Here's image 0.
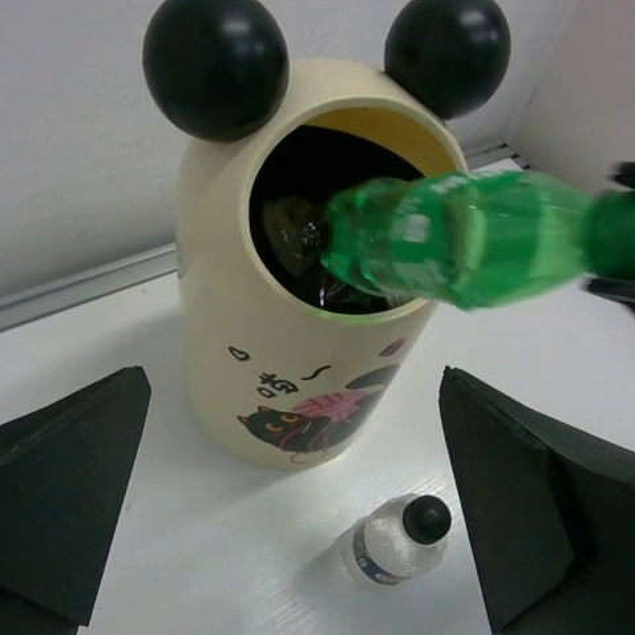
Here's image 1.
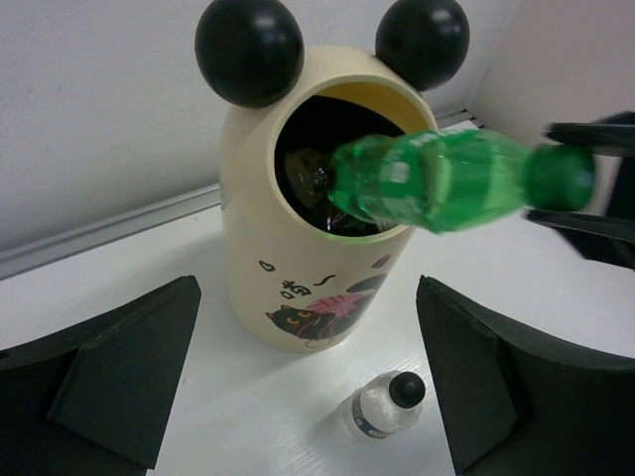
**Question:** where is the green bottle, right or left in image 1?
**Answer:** Right.

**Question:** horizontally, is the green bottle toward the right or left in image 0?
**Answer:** Right.

